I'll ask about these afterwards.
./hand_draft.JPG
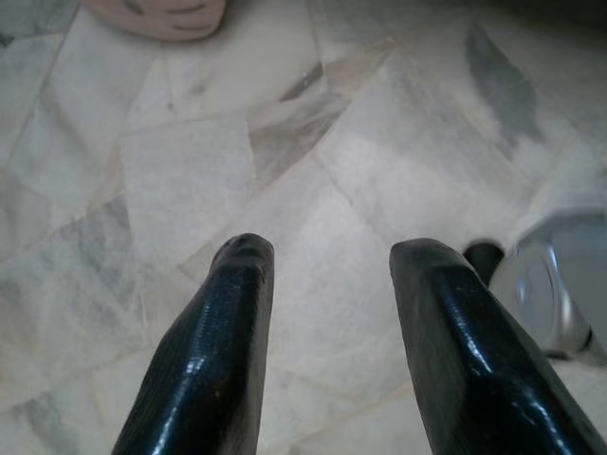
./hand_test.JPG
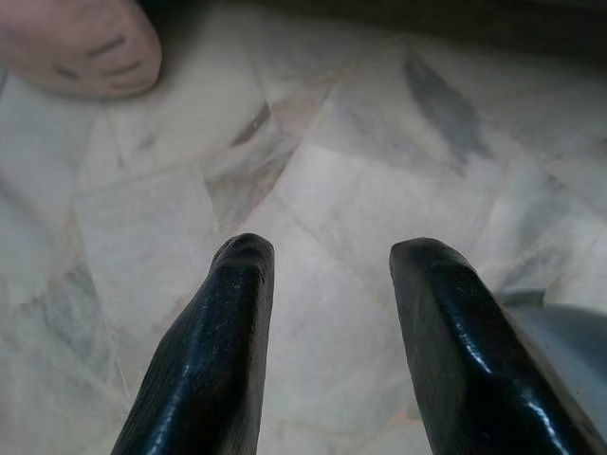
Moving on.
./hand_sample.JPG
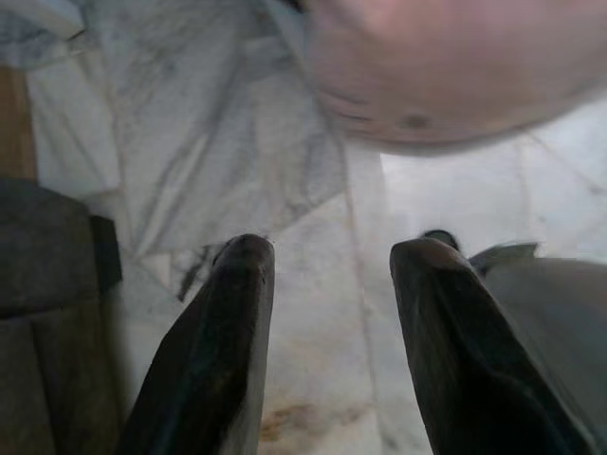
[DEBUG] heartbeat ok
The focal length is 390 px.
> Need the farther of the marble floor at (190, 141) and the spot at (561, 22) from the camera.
The marble floor at (190, 141).
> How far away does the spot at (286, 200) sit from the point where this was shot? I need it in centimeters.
Approximately 64.3 centimetres.
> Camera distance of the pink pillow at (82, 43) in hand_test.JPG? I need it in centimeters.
Approximately 56.7 centimetres.
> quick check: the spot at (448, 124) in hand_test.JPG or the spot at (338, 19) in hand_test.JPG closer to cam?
The spot at (448, 124) in hand_test.JPG.
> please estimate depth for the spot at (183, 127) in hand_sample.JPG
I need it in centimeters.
Approximately 68.8 centimetres.
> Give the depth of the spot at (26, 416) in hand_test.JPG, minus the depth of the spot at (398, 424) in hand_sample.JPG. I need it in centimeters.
15.3 centimetres.
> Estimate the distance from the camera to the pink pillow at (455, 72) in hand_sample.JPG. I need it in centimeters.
Approximately 37.0 centimetres.
